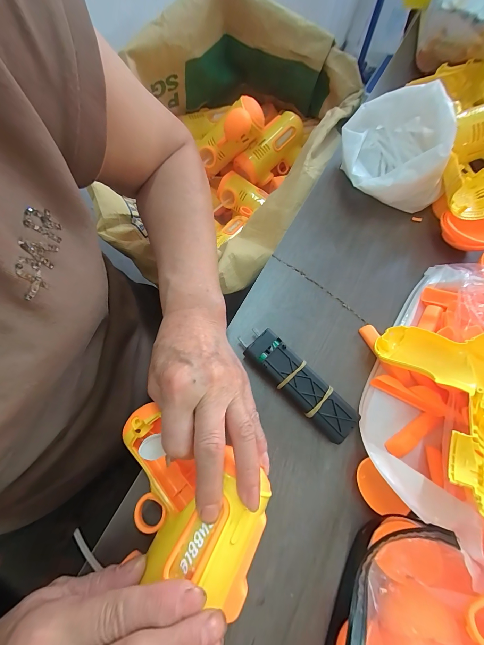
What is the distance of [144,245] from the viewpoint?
0.33m

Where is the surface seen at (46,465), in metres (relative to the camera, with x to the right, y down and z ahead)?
(-0.169, 0.124, 0.228)

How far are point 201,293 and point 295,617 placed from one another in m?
0.25

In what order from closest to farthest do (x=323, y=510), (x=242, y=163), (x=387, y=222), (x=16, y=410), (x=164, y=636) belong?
(x=164, y=636) < (x=16, y=410) < (x=323, y=510) < (x=387, y=222) < (x=242, y=163)

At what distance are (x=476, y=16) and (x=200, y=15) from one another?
1.188ft

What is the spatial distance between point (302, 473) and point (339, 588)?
7.8 cm

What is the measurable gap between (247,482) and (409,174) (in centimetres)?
32.7

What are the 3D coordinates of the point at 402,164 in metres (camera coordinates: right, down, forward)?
(0.172, -0.169, 0.282)

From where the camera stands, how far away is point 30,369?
16.1 centimetres

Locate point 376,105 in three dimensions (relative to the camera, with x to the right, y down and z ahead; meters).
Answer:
(0.154, -0.250, 0.302)

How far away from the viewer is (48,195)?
159 mm

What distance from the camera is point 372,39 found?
130.9cm

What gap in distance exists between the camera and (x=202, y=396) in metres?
0.16

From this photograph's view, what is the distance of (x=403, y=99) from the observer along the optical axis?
0.30m

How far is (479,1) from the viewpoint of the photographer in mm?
326

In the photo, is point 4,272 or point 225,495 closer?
point 4,272

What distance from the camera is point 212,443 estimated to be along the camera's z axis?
0.502ft

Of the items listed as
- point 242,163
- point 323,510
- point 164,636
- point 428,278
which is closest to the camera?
point 164,636

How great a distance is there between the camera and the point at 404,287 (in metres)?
0.28

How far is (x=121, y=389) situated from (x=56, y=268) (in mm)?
151

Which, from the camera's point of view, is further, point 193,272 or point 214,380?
point 193,272

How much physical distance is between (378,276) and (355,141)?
15.6 cm

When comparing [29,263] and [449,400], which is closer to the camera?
[29,263]
